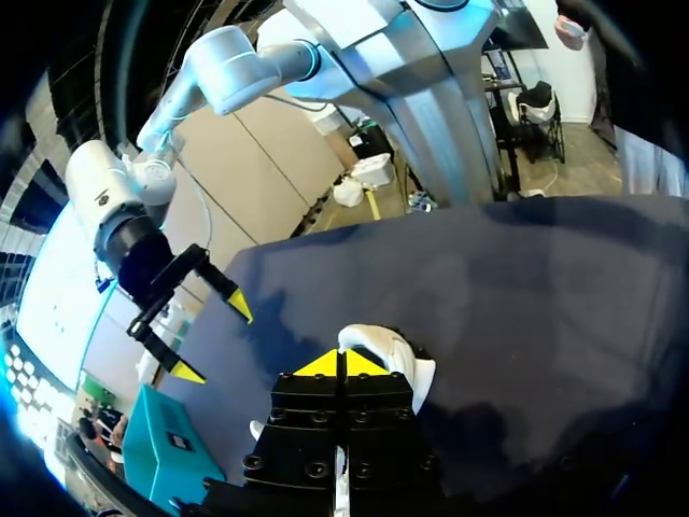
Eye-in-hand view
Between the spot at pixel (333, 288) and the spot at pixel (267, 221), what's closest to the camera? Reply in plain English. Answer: The spot at pixel (333, 288) is in front.
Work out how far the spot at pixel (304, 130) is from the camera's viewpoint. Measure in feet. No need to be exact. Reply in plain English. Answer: Its depth is about 8 feet.
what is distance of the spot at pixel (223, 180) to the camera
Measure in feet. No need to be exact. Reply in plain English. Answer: Maybe 6 feet.
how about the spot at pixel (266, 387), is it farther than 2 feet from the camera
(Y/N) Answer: N.
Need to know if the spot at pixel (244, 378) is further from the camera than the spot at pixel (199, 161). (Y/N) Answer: N.
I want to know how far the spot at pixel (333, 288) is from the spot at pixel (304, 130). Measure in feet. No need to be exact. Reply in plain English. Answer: Roughly 9 feet.
